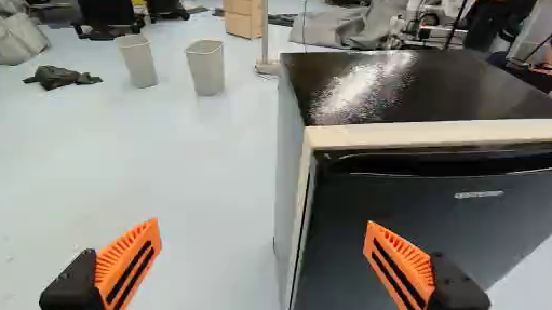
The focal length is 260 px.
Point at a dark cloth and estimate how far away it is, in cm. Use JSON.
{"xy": [50, 77], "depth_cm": 230.6}
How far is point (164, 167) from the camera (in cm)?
151.2
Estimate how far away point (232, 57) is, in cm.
296.2
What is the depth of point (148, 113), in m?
1.999
